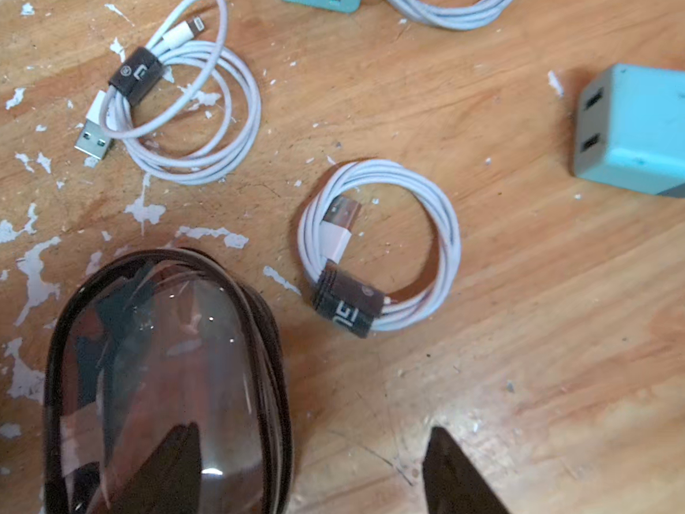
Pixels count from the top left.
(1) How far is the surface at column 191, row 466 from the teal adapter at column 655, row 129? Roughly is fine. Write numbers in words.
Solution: Eighteen centimetres.
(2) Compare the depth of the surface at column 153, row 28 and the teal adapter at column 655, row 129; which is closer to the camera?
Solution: The teal adapter at column 655, row 129.
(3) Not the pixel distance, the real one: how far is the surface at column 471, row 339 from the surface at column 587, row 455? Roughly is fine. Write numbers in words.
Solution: Six centimetres.
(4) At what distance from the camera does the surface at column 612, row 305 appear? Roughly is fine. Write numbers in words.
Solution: Seventeen centimetres.
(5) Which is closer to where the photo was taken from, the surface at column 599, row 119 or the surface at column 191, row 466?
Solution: The surface at column 191, row 466.
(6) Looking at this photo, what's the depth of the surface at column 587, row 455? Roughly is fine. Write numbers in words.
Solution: Sixteen centimetres.
